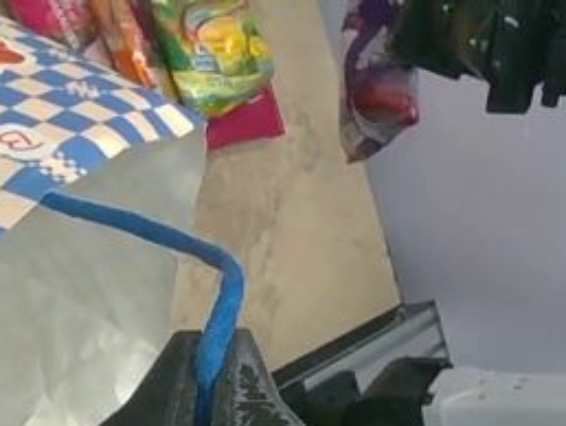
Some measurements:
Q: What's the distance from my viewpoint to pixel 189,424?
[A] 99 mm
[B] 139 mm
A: [A] 99 mm
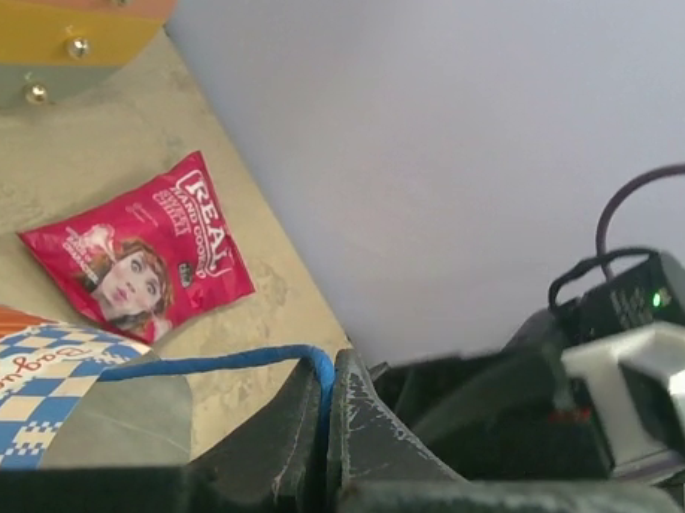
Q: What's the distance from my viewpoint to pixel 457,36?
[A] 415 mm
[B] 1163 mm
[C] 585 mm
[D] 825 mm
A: [D] 825 mm
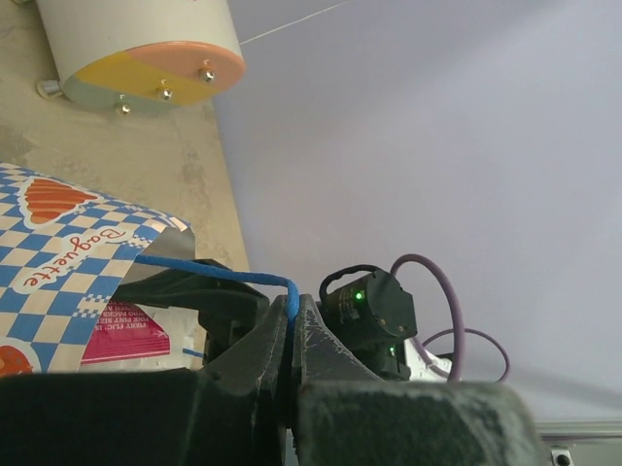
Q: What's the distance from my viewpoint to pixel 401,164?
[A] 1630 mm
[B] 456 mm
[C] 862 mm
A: [C] 862 mm
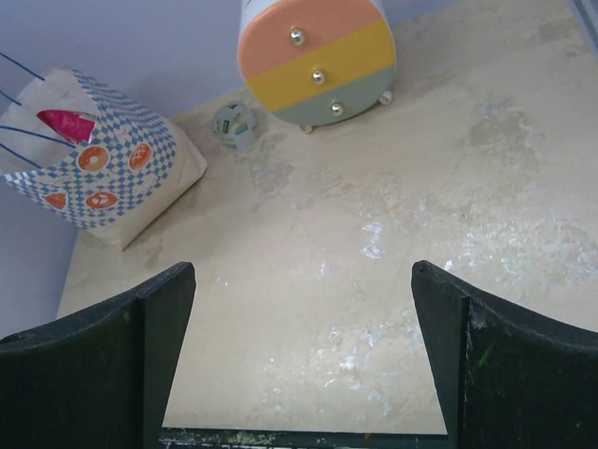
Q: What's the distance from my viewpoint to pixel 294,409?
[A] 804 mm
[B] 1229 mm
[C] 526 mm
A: [C] 526 mm
